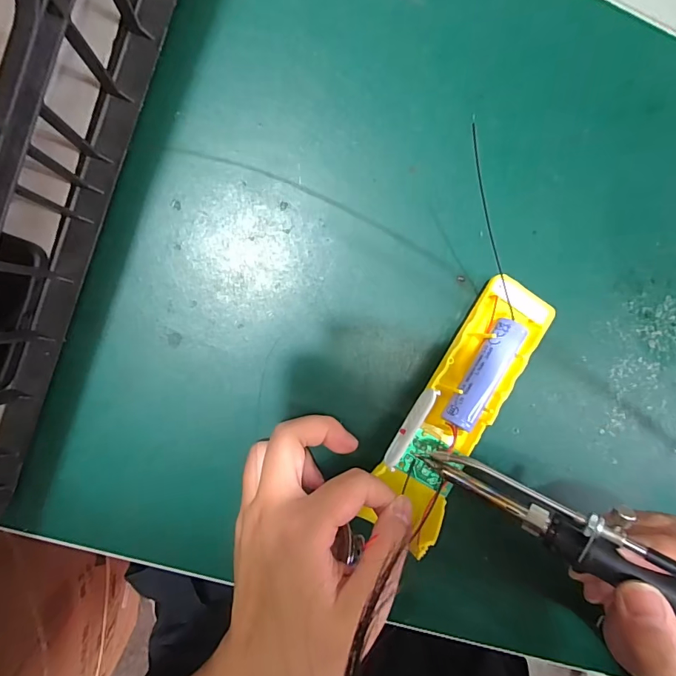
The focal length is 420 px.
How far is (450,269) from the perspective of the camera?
25.4 centimetres

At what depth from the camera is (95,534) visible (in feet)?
0.771

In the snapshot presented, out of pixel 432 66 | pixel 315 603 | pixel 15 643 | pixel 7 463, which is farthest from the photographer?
pixel 15 643

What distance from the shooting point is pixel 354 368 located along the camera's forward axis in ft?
0.820

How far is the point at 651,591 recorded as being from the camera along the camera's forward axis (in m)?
0.162

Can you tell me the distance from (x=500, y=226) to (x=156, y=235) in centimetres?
20.1

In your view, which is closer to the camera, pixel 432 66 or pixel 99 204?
pixel 99 204

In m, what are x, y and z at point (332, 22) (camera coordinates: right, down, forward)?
(-0.003, -0.174, 0.237)

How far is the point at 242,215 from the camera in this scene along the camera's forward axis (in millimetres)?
238

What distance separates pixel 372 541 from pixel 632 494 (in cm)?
19.3

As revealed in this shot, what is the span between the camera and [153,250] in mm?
232

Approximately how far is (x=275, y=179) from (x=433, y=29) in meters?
0.124

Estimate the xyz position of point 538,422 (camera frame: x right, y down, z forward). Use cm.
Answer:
(12.9, 5.5, 26.9)

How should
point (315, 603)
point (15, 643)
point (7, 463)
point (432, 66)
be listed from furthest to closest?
point (15, 643) > point (432, 66) > point (7, 463) > point (315, 603)

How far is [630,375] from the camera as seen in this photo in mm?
272

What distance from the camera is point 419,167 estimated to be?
249 millimetres

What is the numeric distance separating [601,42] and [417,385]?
0.229m

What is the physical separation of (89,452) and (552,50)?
1.172 ft

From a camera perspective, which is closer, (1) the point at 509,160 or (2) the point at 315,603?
(2) the point at 315,603

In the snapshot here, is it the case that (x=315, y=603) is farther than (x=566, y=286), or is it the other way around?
(x=566, y=286)

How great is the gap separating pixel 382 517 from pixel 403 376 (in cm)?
8.2

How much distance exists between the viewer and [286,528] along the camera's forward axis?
0.614 feet

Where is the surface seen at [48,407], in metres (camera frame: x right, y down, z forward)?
(-0.156, 0.038, 0.222)
